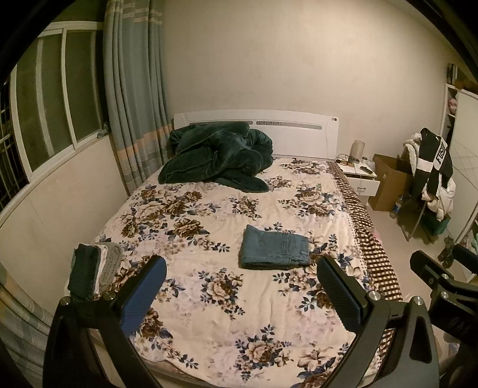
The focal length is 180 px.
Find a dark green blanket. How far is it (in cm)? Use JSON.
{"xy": [226, 154], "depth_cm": 132.1}
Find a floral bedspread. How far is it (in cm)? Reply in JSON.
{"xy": [228, 325], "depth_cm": 59.1}
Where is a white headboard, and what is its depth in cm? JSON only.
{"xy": [298, 134], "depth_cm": 180.7}
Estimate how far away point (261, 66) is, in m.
1.485
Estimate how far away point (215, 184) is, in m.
1.403
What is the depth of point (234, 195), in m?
1.286
